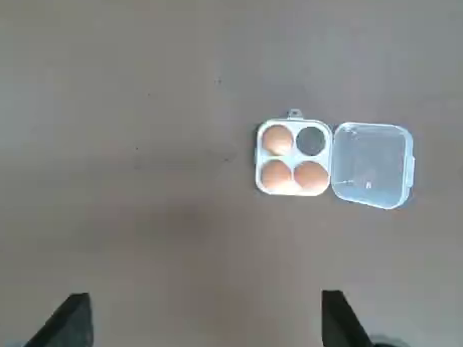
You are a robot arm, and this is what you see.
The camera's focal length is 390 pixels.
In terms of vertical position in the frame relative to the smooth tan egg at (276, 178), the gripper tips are further down.
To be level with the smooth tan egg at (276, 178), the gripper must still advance 37.1 cm.
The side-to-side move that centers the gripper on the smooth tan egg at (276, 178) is 6.7 cm right.
